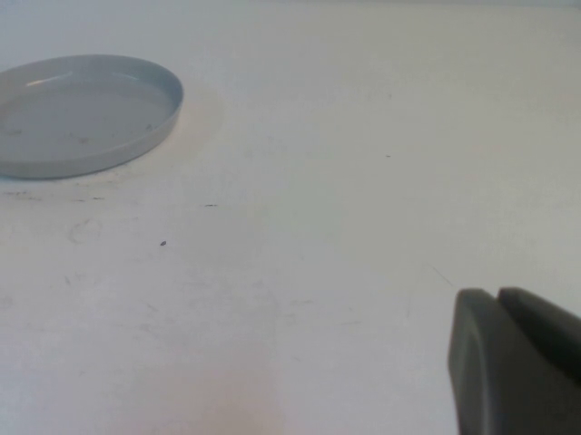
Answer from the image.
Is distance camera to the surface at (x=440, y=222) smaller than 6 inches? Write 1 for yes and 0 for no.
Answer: 0
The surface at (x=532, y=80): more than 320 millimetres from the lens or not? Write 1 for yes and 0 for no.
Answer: 1
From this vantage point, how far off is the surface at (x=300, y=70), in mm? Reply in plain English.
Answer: The estimated depth of the surface at (x=300, y=70) from the camera is 549 millimetres.
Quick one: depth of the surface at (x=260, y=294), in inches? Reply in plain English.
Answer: From the lens, the surface at (x=260, y=294) is about 12.4 inches away.
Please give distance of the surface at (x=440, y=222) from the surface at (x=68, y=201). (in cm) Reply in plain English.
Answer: Between the surface at (x=440, y=222) and the surface at (x=68, y=201), the distance is 25.2 centimetres.
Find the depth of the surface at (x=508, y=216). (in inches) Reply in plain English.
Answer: The z-distance from the camera to the surface at (x=508, y=216) is 14.9 inches.
